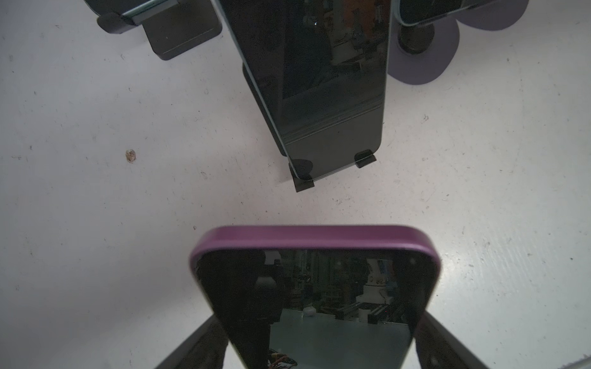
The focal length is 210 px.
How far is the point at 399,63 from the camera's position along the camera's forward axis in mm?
211

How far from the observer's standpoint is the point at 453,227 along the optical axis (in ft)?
0.608

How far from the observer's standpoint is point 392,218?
0.194 meters

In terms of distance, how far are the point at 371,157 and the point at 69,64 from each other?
1.046ft

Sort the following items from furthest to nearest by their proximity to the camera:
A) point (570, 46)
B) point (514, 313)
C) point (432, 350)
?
point (570, 46) > point (514, 313) > point (432, 350)

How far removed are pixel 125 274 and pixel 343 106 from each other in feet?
0.821

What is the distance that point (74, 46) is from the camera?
25.8cm

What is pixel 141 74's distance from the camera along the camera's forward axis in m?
0.245

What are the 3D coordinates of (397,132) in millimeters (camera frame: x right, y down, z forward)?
(101, -47, 203)

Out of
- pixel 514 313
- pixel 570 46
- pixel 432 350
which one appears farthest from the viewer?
pixel 570 46

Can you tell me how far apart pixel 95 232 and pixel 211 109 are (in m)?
0.162

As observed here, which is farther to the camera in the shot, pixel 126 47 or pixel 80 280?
pixel 126 47

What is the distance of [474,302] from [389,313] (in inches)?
6.84

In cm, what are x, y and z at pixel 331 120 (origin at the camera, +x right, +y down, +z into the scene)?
(2.6, -4.0, 14.6)

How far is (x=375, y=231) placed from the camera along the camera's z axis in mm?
65

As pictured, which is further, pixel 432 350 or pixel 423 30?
pixel 423 30

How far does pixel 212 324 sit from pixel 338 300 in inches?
1.91

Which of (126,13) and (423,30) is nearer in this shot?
(126,13)

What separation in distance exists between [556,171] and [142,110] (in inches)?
16.03

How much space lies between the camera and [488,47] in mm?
202

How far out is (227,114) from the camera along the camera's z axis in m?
0.228

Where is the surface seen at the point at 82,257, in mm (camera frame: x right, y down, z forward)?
(-209, 69, 230)

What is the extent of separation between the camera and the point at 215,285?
77 mm
